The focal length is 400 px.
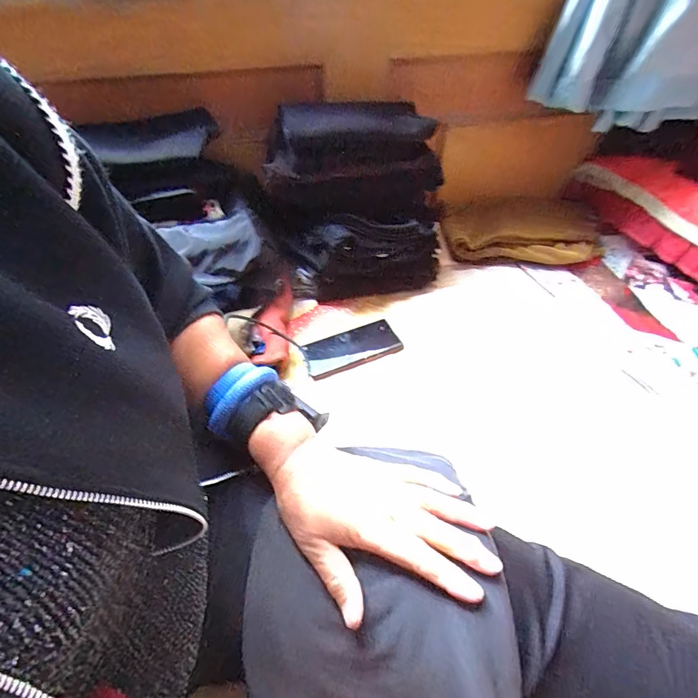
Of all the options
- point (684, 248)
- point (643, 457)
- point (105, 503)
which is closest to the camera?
point (105, 503)

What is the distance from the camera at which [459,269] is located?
31.19 inches

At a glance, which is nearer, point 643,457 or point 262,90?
point 643,457

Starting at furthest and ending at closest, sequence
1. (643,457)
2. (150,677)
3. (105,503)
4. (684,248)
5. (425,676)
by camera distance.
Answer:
(684,248) > (643,457) > (425,676) > (150,677) > (105,503)

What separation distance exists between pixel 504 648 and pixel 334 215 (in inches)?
23.59

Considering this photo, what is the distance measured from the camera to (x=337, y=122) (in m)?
0.657

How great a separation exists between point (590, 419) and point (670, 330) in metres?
0.223

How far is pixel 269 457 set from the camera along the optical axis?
1.087 ft

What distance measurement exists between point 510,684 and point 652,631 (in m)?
0.139

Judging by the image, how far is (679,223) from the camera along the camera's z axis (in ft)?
2.264

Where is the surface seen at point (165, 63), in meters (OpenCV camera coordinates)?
(-0.313, -0.487, 0.677)

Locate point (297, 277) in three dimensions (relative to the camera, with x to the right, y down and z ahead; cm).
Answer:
(-9.7, -13.4, 74.3)

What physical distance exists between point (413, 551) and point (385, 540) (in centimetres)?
2.2

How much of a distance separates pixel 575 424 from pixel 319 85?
69.0cm

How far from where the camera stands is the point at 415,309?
722 millimetres

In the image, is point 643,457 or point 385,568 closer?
point 385,568

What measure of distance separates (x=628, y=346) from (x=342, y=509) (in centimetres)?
57.6

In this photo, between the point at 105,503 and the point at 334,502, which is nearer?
the point at 105,503

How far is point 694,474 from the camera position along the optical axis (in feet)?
1.706

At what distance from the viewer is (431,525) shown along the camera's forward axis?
0.313 metres

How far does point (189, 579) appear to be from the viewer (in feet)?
0.948

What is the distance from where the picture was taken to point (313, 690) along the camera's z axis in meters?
0.299

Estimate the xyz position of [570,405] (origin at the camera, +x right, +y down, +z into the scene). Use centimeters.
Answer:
(34.8, 8.8, 62.5)
